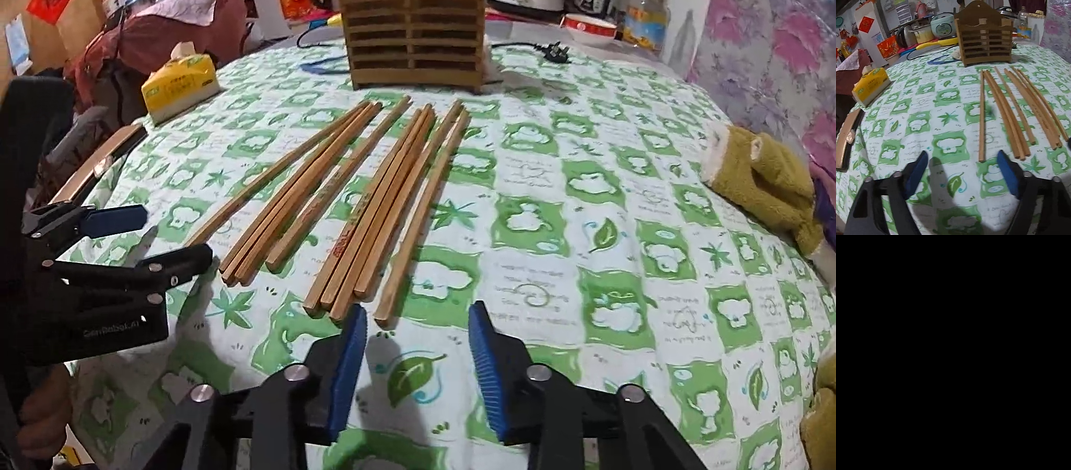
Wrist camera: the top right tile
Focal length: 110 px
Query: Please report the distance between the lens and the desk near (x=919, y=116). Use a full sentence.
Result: Seen from the camera, the desk near (x=919, y=116) lies at a depth of 7.1 inches.
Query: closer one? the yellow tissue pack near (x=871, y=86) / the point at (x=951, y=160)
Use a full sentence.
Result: Out of the yellow tissue pack near (x=871, y=86) and the point at (x=951, y=160), closest to the camera is the point at (x=951, y=160).
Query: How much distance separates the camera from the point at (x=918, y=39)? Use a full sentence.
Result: The point at (x=918, y=39) has a depth from the camera of 29.5 inches.
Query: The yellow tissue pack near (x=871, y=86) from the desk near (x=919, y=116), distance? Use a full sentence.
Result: The distance from the yellow tissue pack near (x=871, y=86) to the desk near (x=919, y=116) is 8.4 inches.
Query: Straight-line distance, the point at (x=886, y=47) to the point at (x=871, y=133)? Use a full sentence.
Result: A straight line from the point at (x=886, y=47) to the point at (x=871, y=133) would be 77.3 inches long.
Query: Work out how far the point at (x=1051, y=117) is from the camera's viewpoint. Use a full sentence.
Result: The distance between the lens and the point at (x=1051, y=117) is 5.0 inches.
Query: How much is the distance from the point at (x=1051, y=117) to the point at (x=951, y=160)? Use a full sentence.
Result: The segment joining the point at (x=1051, y=117) and the point at (x=951, y=160) has a length of 6.5 inches.
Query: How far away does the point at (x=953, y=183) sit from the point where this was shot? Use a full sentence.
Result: Along the camera's viewing axis, the point at (x=953, y=183) is 4.0 inches out.
